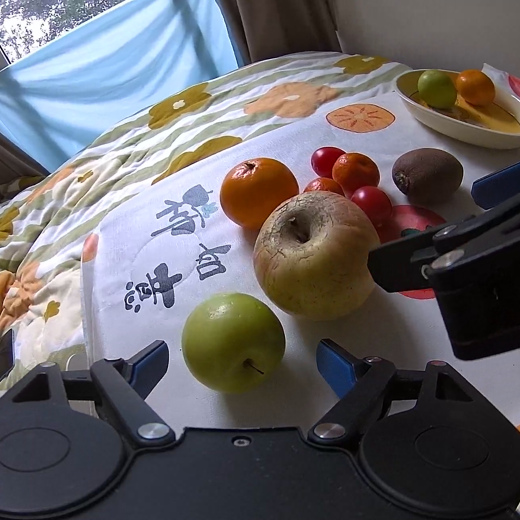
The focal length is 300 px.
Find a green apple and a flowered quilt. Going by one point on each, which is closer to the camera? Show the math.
Green apple: at (232, 336), depth ≈ 13.1 cm
Flowered quilt: at (7, 268), depth ≈ 73.4 cm
Comparison: 13.1 < 73.4
Answer: green apple
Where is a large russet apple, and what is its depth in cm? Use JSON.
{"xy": [312, 248], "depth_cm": 13.8}
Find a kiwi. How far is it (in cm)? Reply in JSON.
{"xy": [427, 176], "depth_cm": 18.1}
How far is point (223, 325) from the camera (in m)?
0.13
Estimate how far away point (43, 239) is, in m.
0.78
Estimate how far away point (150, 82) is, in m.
1.22
